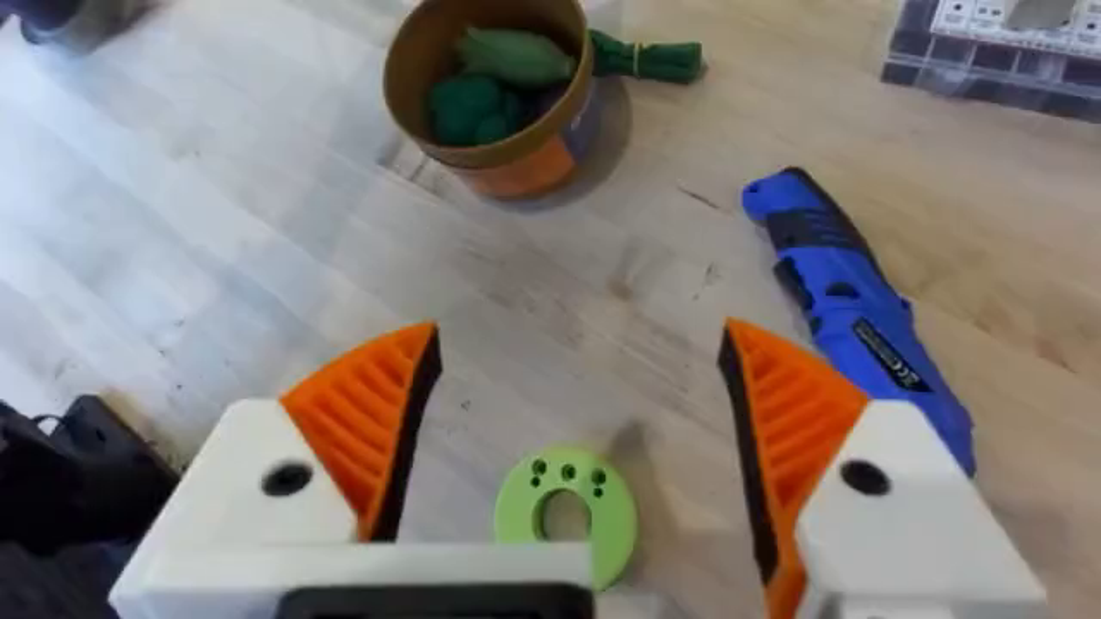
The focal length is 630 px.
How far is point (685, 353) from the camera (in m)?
0.407
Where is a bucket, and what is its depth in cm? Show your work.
Location: (522, 165)
Opposite edges: (386, 99), (596, 99)
Size in pixels = 596 - 386 = 210 px
Real size ≈ 13.9 cm
Distance from the camera = focal length * real size / size in pixels = 630 * 13.9 / 210 = 41.7 cm
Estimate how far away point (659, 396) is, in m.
0.404
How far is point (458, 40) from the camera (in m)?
0.437
